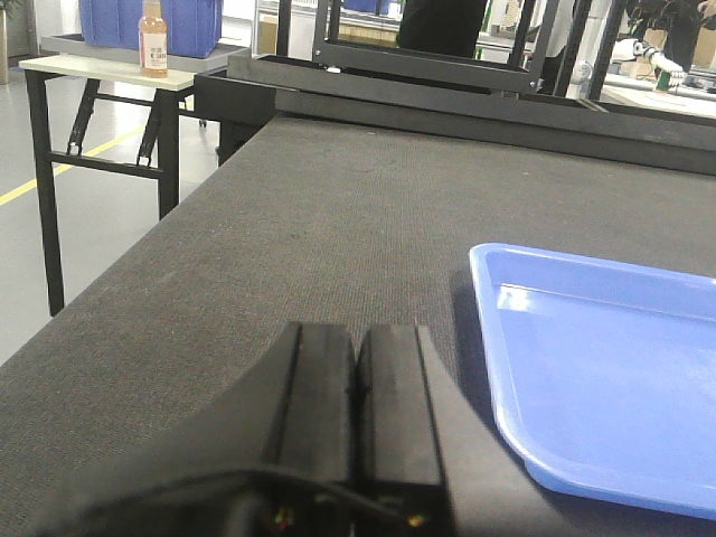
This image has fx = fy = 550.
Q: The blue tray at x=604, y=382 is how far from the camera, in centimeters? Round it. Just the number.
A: 38
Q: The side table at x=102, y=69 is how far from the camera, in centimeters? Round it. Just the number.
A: 147
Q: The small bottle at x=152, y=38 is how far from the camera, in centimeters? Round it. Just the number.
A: 141
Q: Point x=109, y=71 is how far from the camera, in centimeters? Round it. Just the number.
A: 146
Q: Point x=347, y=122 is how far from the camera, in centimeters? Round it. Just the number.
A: 104
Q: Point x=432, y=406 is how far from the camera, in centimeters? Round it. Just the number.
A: 9
